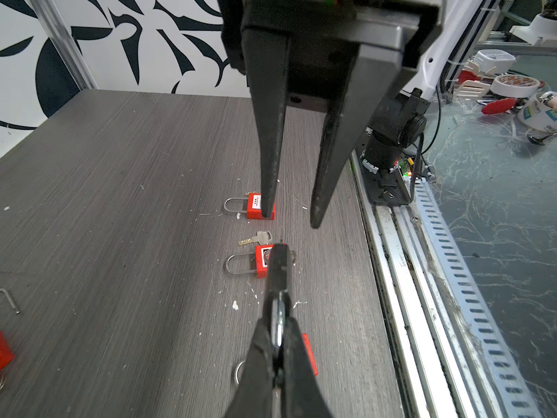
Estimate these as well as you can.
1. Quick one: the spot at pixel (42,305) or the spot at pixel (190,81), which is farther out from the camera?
the spot at pixel (190,81)
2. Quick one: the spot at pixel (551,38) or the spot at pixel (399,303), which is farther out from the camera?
the spot at pixel (551,38)
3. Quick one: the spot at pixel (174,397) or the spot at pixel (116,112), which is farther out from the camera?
the spot at pixel (116,112)
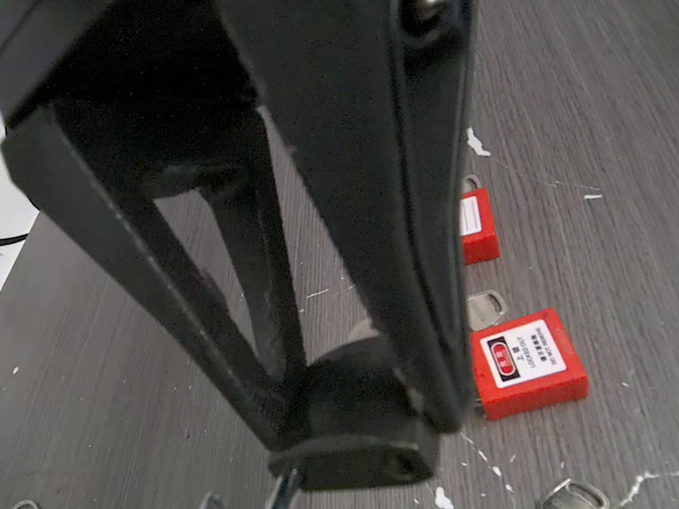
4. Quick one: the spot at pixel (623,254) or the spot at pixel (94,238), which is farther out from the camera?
the spot at pixel (623,254)
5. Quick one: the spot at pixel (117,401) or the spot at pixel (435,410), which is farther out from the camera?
the spot at pixel (117,401)
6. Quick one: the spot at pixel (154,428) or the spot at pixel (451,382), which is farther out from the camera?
the spot at pixel (154,428)
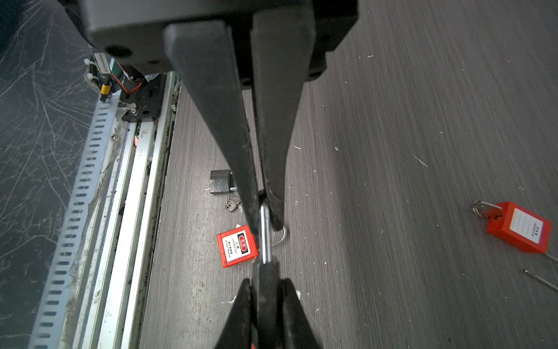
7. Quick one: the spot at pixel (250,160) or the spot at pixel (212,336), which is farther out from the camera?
the spot at pixel (212,336)
